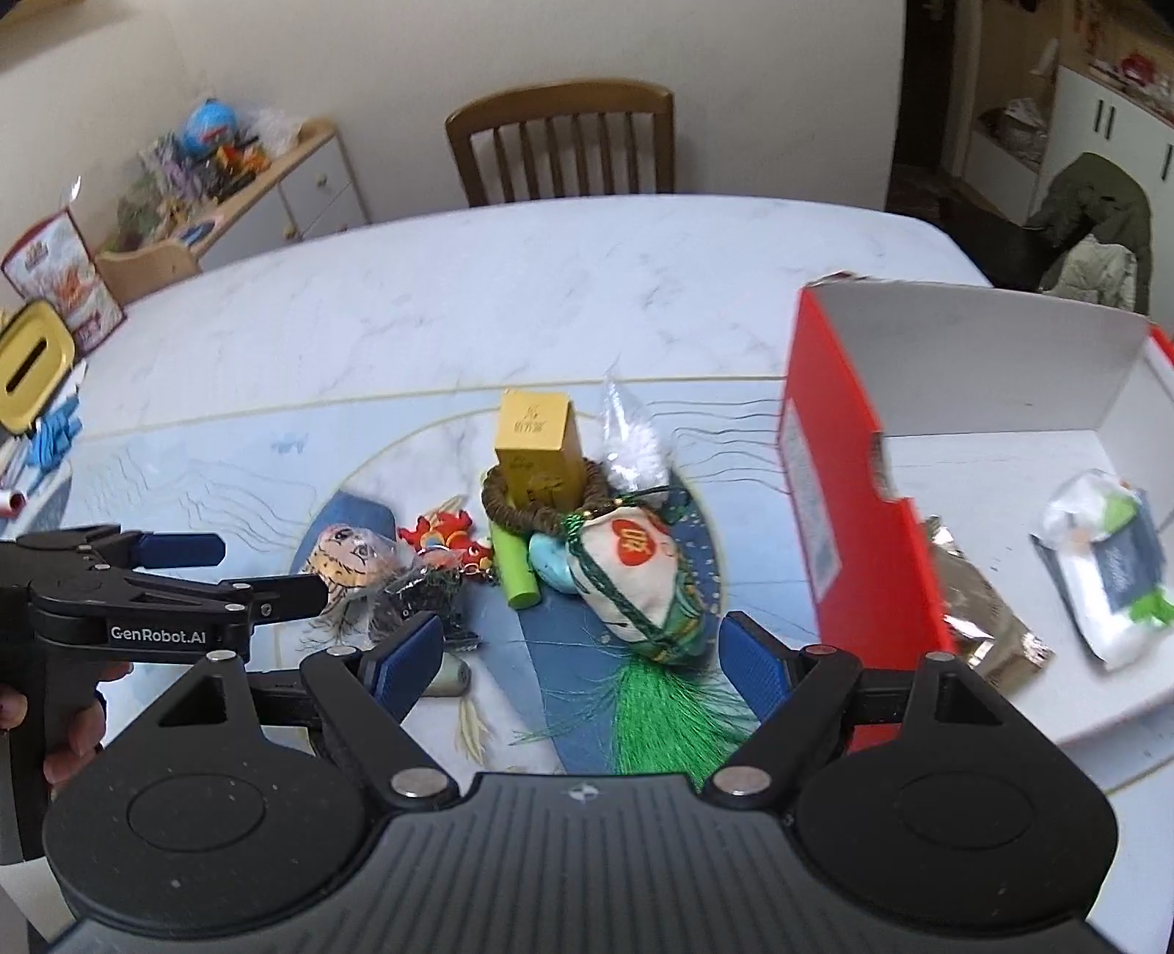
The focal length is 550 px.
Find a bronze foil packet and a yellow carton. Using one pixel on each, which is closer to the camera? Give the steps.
Bronze foil packet: pixel (992, 637), depth ≈ 17.3 cm
Yellow carton: pixel (540, 455), depth ≈ 23.8 cm
Compare the depths: 17.3 < 23.8
Closer: bronze foil packet
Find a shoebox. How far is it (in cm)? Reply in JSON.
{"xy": [955, 402], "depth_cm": 27.3}
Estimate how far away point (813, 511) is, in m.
0.245
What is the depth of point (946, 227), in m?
1.045
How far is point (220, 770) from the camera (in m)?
0.049
